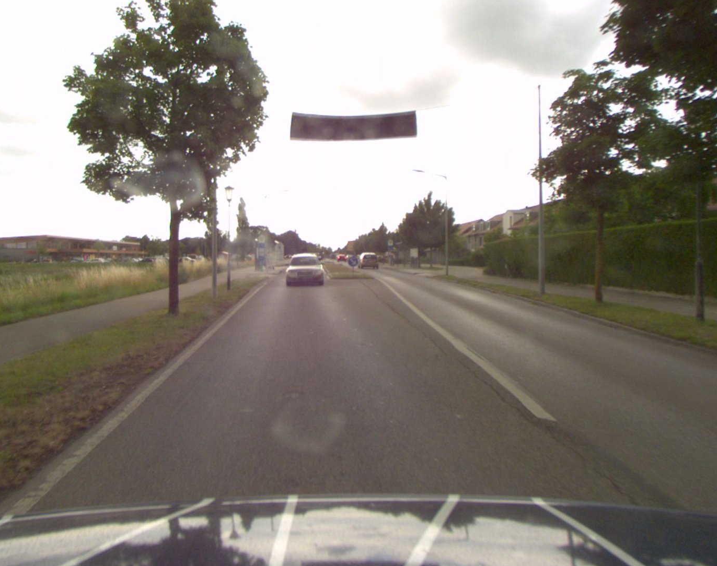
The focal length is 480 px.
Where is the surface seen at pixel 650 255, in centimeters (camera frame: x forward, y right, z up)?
(1582, 861, 89)

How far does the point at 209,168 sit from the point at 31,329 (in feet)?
19.0

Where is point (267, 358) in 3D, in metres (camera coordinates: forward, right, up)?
(7.32, -1.48, -1.18)

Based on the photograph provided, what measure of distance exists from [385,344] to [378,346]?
213mm

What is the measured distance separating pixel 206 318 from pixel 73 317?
4.85 metres

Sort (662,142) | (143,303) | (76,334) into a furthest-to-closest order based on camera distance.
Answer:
(143,303), (76,334), (662,142)

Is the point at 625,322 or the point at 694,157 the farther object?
the point at 625,322

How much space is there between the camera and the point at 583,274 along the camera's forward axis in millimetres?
19728

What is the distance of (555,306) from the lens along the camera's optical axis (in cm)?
1404

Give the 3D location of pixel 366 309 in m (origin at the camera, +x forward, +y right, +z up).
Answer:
(13.43, 0.09, -0.72)

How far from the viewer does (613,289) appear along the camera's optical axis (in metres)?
18.2

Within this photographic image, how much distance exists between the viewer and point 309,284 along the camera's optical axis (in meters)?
23.8

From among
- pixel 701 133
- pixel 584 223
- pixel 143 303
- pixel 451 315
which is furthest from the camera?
pixel 584 223

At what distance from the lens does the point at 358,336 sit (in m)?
9.37

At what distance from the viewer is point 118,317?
40.2 ft

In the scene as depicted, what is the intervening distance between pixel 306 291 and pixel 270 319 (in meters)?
7.53

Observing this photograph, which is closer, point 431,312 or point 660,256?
point 431,312

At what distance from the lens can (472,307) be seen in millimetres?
14637

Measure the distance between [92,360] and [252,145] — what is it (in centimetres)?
721

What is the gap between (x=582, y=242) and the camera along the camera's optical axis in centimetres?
1935

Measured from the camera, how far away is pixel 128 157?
11.4m

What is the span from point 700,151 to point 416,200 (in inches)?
1503

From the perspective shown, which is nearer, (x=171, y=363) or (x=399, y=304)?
(x=171, y=363)
